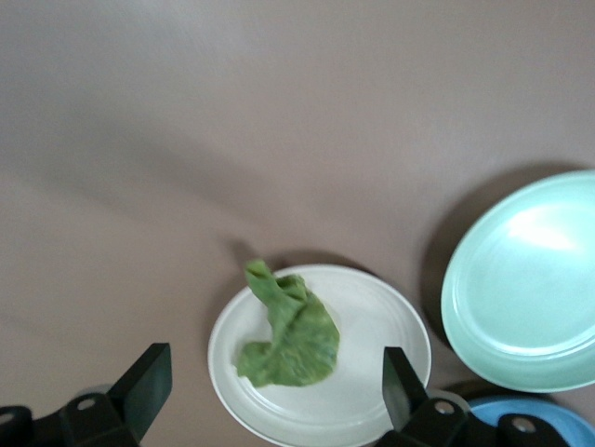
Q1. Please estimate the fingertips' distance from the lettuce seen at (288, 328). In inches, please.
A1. about 5.7 inches

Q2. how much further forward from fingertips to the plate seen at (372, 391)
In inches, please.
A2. about 6.5 inches

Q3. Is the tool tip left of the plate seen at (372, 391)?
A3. yes

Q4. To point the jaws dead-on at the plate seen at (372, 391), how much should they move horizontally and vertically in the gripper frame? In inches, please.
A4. right: 3.1 inches; down: 4.2 inches

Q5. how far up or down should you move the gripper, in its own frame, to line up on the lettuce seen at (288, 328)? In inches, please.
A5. down: 1.4 inches

